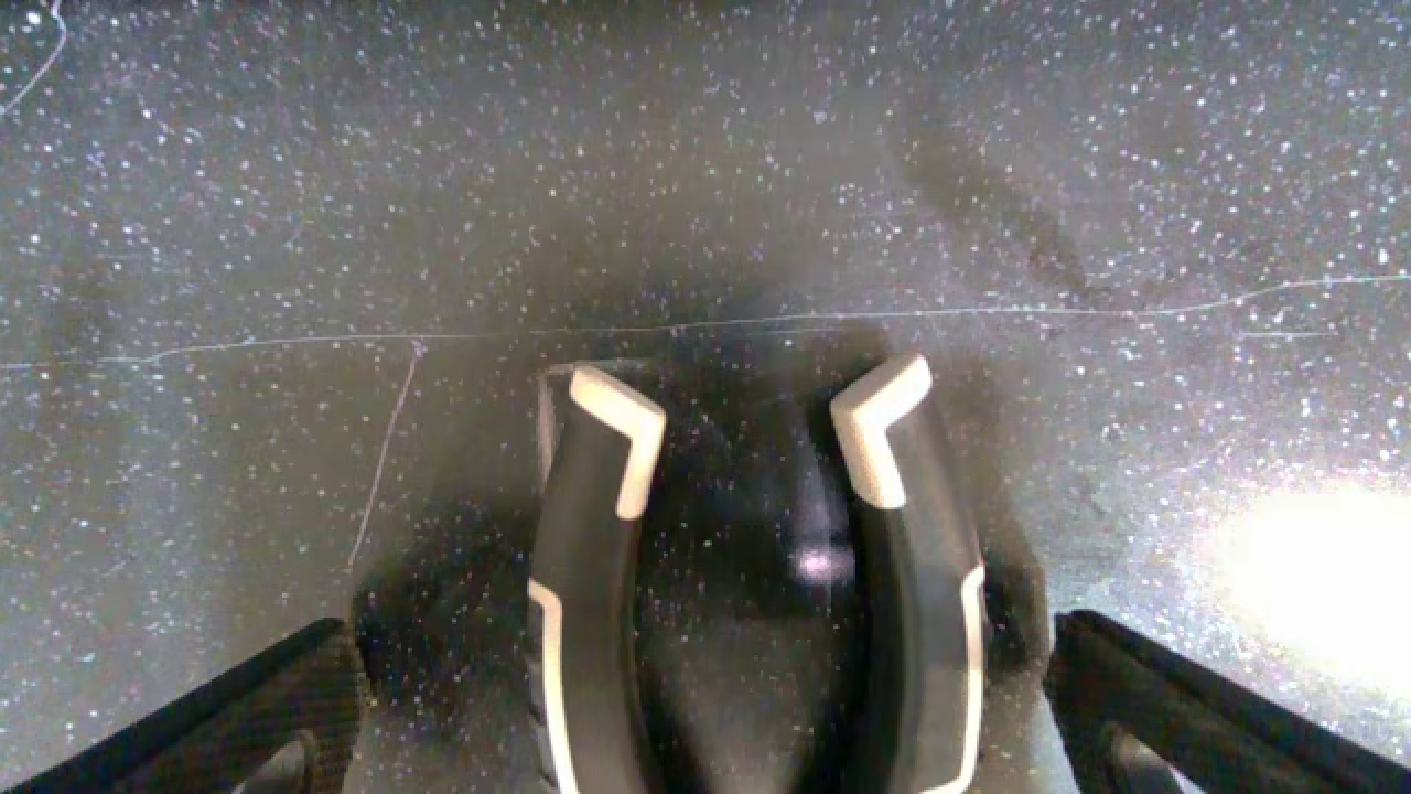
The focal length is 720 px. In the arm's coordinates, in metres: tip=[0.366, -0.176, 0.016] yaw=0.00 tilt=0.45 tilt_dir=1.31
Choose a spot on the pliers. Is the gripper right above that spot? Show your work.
Pliers: at (578, 550)
Where the gripper would land: (690, 656)
Gap right in the image ≈ -0.014 m
Gap up in the image ≈ 0.019 m
Image right, in the arm's axes = (cos(yaw), sin(yaw)) = (cos(0.00), sin(0.00)) = (1.000, 0.000)
Image up, in the arm's axes = (-sin(yaw), cos(yaw)) = (0.000, 1.000)
Move = gap right × image right + gap up × image up = -0.014 × (1.000, 0.000) + 0.019 × (0.000, 1.000) = (-0.014, 0.019) m
New position = tip + move = (0.366, -0.176) + (-0.014, 0.019) = (0.352, -0.157) m
Distance to move = √((-0.014)² + 0.019²) = 0.024 m
Lined up (within 0.02 m)? 0.024 ≥ 0.02, so no
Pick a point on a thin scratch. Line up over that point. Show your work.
Thin scratch: at (1030, 309)
Where the gripper would land: (690, 656)
Gap right in the image ≈ 0.046 m
Gap up in the image ≈ 0.048 m
Image right, in the arm's axes = (cos(yaw), sin(yaw)) = (cos(0.00), sin(0.00)) = (1.000, 0.000)
Image up, in the arm's axes = (-sin(yaw), cos(yaw)) = (0.000, 1.000)
Move = gap right × image right + gap up × image up = 0.046 × (1.000, 0.000) + 0.048 × (0.000, 1.000) = (0.046, 0.048) m
New position = tip + move = (0.366, -0.176) + (0.046, 0.048) = (0.412, -0.128) m
Distance to move = √(0.046² + 0.048²) = 0.066 m
Already lined up (within 0.02 m)? 0.066 ≥ 0.02, so no
